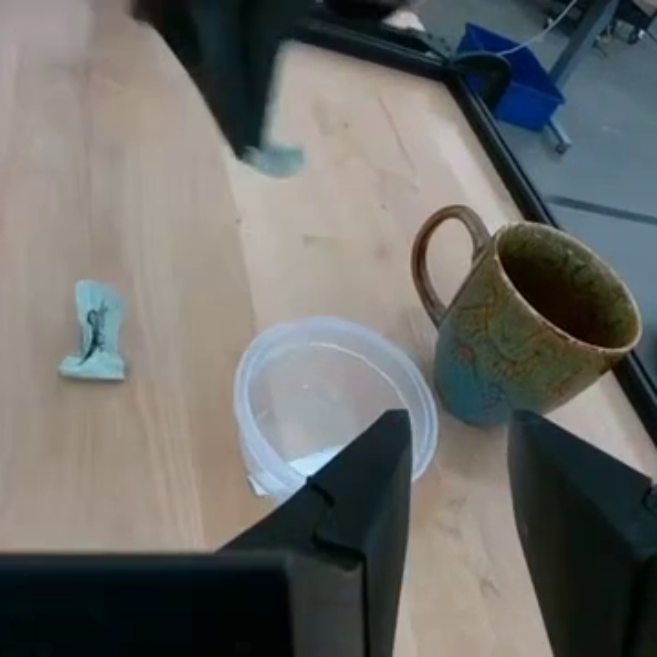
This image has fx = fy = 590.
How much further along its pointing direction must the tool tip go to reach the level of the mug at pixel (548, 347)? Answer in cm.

18.7 cm

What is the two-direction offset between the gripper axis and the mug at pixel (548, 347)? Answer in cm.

right: 6.4 cm; down: 5.8 cm

